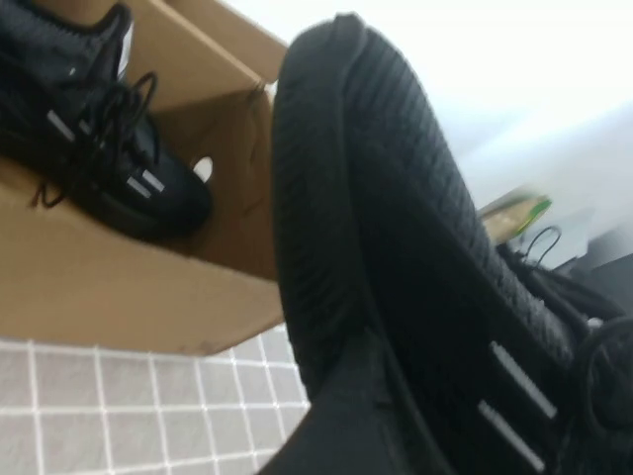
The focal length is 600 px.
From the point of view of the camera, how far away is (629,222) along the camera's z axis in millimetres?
1755

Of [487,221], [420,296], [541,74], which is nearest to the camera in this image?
[420,296]

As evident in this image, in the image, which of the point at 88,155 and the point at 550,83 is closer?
the point at 88,155

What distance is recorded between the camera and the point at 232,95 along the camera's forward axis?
1.728 feet

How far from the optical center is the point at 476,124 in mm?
1091

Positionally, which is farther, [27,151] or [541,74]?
[541,74]

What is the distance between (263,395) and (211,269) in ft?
0.774

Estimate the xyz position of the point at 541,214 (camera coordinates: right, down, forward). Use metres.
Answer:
(0.538, -0.088, 1.424)

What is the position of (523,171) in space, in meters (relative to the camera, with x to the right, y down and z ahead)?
(0.453, -0.172, 1.301)

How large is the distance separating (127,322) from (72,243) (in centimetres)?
11.5

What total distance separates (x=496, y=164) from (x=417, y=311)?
1.140m

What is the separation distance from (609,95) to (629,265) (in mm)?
810

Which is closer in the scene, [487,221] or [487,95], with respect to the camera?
[487,95]

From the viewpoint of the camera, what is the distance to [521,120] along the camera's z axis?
3.676ft

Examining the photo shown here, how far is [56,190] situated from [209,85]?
0.155 metres

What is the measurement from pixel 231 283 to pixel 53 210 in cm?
15.4

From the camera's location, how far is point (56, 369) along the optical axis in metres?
0.381

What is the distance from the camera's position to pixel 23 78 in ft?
1.148

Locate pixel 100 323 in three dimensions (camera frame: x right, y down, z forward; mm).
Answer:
(-132, 45, 374)

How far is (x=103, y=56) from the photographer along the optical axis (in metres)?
0.372

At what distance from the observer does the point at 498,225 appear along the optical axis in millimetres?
1407

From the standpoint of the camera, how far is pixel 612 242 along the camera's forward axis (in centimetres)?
181.1

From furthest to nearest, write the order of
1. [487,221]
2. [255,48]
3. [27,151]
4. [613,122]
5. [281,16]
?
[487,221] → [613,122] → [281,16] → [255,48] → [27,151]
